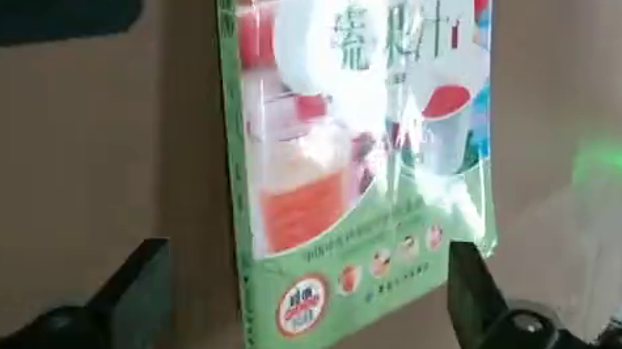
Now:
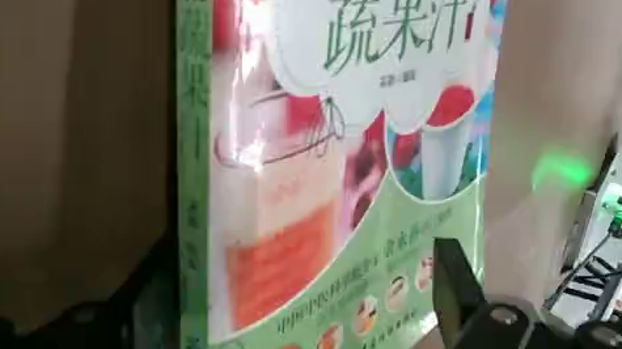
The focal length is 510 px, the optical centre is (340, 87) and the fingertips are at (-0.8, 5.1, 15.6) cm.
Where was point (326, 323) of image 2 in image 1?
[346, 262]
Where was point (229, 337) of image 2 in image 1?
[268, 257]
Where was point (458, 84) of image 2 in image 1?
[451, 83]
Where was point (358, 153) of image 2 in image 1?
[360, 137]
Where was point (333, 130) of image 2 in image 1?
[335, 119]
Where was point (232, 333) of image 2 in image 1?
[270, 255]
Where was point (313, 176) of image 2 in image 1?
[323, 152]
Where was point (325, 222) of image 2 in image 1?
[337, 186]
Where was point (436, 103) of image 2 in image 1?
[429, 99]
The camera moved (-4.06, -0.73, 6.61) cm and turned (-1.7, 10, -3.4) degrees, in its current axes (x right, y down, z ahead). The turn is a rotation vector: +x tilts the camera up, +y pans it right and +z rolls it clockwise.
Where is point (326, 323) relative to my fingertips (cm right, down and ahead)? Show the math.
Same point in image 1: (346, 262)
Lens distortion: small
Corrected for the turn = (346, 262) rotated by (1.7, -10, 3.4) degrees = (247, 245)
Parallax in x = 247 − 326 = -79 px
Pixels from centre = 247 − 340 = -93 px
Depth = (focal length × move right − pixels from centre × move ahead) ÷ parallax = (510 × (-4.06) − (-93) × 6.61) ÷ (-79) = (-2070.6 − (-614.73)) ÷ (-79) = -1455.87 ÷ (-79) = 18.4 cm
Right of the camera = (x − centre x) × depth ÷ focal length = (326 − 340) × 18.4 ÷ 510 = -0.5 cm
Down from the camera = (y − centre y) × depth ÷ focal length = (323 − 87) × 18.4 ÷ 510 = 8.5 cm
Offset = (right, down, depth) − fingertips = (-0.5, 8.5, 18.4) − (-0.8, 5.1, 15.6) = (0.3, 3.4, 2.8) cm
Is that point where the fingertips would close? no
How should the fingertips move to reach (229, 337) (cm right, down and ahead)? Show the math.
Same point in image 1: (268, 257)
Lens distortion: small
Corrected for the turn = (268, 257) rotated by (1.7, -10, 3.4) degrees = (165, 240)
Parallax in y = 240 − 337 = -97 px
Pixels from centre = 240 − 87 = 153 px
Depth = (focal length × move down − pixels from centre × move ahead) ÷ parallax = (510 × (-0.73) − 153 × 6.61) ÷ (-97) = (-372.3 − 1011.33) ÷ (-97) = -1383.63 ÷ (-97) = 14.3 cm
Right of the camera = (x − centre x) × depth ÷ focal length = (229 − 340) × 14.3 ÷ 510 = -3.1 cm
Down from the camera = (y − centre y) × depth ÷ focal length = (337 − 87) × 14.3 ÷ 510 = 7.0 cm
Offset = (right, down, depth) − fingertips = (-3.1, 7.0, 14.3) − (-0.8, 5.1, 15.6) = (-2.3, 1.9, -1.3) cm
Is that point where the fingertips would close? maybe
